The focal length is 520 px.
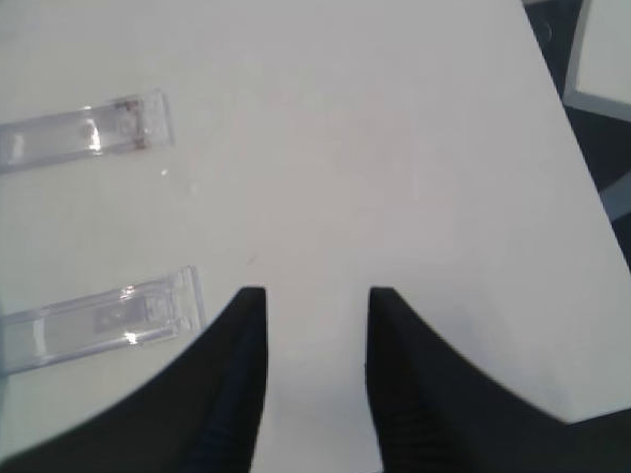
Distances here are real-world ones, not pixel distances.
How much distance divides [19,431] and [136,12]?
279 mm

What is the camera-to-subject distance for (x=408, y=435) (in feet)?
0.270

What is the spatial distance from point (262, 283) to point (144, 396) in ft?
0.820

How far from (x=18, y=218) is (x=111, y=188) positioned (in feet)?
0.187

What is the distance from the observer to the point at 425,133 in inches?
14.07

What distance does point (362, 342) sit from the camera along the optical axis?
318mm

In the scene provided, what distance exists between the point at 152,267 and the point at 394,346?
0.258 m

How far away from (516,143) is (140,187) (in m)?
0.254

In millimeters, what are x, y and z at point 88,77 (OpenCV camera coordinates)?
(-154, -108, 355)

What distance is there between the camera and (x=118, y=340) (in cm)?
31.1

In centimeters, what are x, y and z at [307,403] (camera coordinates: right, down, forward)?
(-0.5, 9.6, 30.7)

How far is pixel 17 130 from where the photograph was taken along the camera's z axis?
1.124ft

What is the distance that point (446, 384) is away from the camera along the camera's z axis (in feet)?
0.257

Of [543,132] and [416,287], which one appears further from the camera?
[543,132]

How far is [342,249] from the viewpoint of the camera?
0.334m

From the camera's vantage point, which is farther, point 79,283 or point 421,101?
point 421,101

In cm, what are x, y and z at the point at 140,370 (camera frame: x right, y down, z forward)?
(-10.1, 7.7, 30.8)

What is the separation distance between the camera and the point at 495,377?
31.7 cm

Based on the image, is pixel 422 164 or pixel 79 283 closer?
pixel 79 283

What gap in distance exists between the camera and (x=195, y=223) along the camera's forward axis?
333 millimetres

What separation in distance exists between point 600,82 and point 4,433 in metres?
0.495
